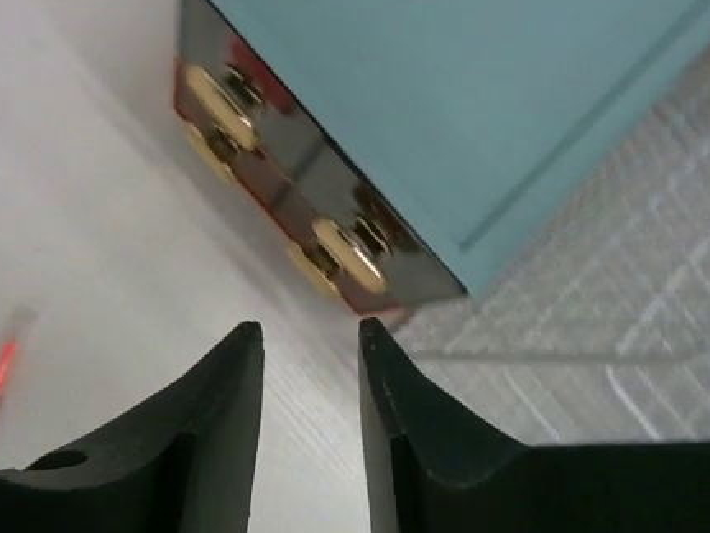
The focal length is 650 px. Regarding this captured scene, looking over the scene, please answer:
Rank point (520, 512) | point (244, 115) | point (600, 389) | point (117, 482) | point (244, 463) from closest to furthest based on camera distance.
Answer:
point (520, 512), point (117, 482), point (244, 463), point (244, 115), point (600, 389)

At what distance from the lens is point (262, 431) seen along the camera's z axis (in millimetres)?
361

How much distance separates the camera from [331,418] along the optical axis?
1.225 feet

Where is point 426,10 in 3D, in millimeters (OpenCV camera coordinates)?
(29, -104, 261)

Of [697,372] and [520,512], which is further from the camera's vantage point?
[697,372]

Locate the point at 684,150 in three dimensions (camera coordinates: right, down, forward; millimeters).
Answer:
(238, -84, 472)

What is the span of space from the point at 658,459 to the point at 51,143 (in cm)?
36.9

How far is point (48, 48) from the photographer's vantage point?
13.86 inches

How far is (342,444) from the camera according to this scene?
37.3 centimetres

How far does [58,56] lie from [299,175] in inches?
6.89

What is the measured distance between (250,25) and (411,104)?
68 millimetres

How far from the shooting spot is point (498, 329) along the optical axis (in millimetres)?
412

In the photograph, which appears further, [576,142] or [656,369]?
[656,369]

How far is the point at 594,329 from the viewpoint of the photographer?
43.4 centimetres

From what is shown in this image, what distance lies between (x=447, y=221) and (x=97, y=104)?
0.221 metres

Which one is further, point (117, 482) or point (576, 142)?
point (576, 142)

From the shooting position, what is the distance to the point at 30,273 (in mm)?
335

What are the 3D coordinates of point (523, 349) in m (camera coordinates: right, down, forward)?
(0.106, 0.052, 0.417)

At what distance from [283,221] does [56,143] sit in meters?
0.131

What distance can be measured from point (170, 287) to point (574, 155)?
219mm

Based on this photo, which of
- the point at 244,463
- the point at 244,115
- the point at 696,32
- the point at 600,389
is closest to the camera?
the point at 244,463

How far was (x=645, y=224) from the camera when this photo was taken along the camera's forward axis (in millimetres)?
455

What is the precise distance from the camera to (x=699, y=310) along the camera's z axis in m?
0.458
